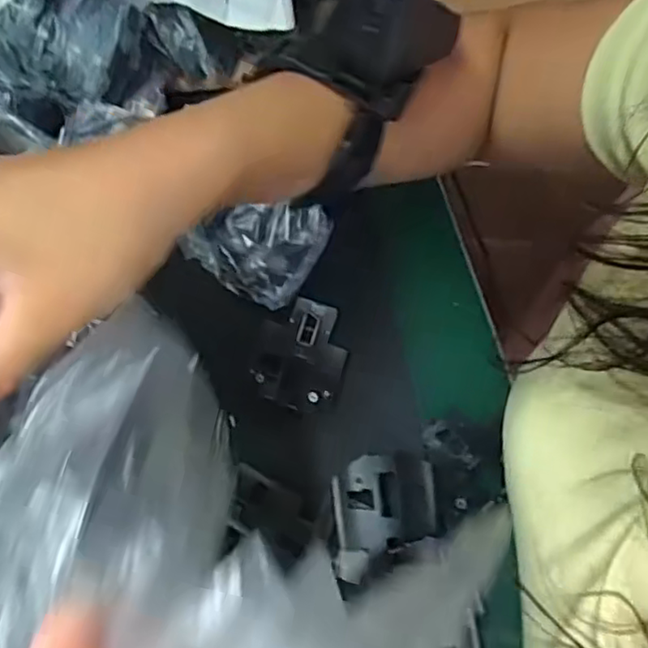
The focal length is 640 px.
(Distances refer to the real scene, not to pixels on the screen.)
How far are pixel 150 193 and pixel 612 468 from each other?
0.615 feet

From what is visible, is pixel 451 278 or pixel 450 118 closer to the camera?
pixel 450 118

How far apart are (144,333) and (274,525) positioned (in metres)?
0.147

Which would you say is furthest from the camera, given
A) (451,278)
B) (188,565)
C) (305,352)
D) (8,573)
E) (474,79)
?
(451,278)

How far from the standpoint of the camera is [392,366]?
1.238 feet

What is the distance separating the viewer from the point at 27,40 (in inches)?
15.53

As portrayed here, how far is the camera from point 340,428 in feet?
1.179

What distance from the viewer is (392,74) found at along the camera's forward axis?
0.259 meters

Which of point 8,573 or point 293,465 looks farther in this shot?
point 293,465

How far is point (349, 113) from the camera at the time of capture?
27.3 centimetres

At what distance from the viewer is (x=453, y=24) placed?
276mm

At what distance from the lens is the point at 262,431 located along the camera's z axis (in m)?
0.352

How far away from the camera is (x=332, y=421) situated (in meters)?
0.360

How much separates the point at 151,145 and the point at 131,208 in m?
0.024

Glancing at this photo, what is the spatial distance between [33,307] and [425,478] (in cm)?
21.9

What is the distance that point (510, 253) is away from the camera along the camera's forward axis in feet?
2.742

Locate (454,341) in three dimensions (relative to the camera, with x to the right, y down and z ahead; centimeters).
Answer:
(7.9, 1.2, 39.3)

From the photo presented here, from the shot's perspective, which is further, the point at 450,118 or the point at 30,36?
the point at 30,36

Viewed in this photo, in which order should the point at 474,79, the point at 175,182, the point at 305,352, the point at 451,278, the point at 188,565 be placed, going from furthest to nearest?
the point at 451,278
the point at 305,352
the point at 474,79
the point at 175,182
the point at 188,565

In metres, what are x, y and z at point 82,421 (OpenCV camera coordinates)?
(-0.074, 0.030, 0.193)

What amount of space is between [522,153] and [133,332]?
0.244m

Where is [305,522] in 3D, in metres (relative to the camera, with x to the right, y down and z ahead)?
(-0.010, 0.104, 0.330)

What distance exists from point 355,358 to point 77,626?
0.796 feet
